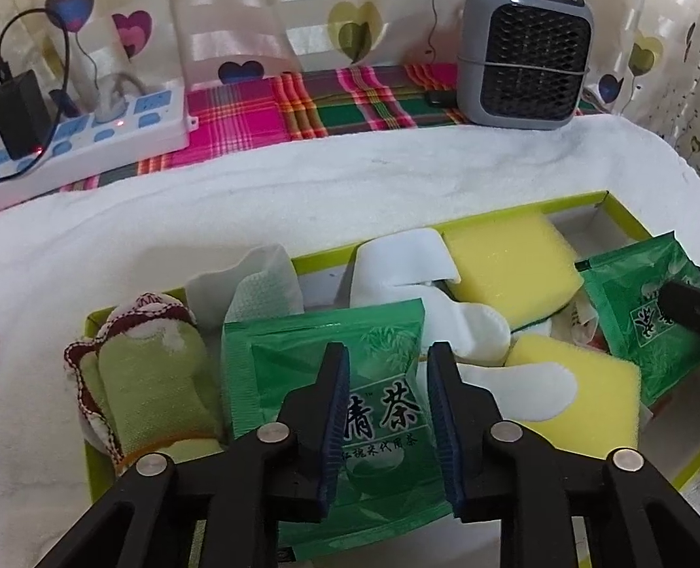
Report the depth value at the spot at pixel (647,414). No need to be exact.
It's about 14 cm away.
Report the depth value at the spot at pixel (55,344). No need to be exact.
It's about 17 cm away.
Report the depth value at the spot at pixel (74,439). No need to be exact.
It's about 14 cm away.
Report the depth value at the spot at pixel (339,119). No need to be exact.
It's about 31 cm away.
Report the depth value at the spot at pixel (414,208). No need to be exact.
It's about 23 cm away.
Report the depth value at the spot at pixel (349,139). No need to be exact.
It's about 29 cm away.
